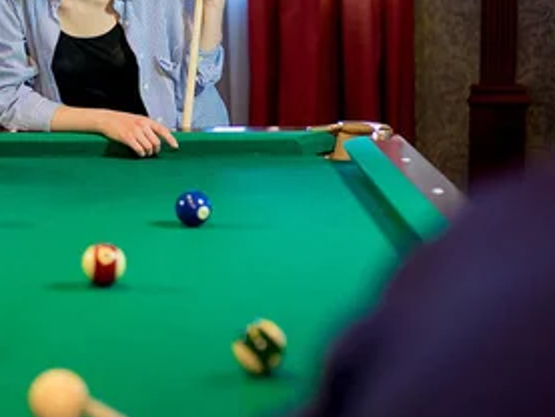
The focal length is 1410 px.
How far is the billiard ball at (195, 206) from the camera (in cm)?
205.3
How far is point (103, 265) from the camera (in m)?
1.728
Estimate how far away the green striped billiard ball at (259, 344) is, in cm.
140.2
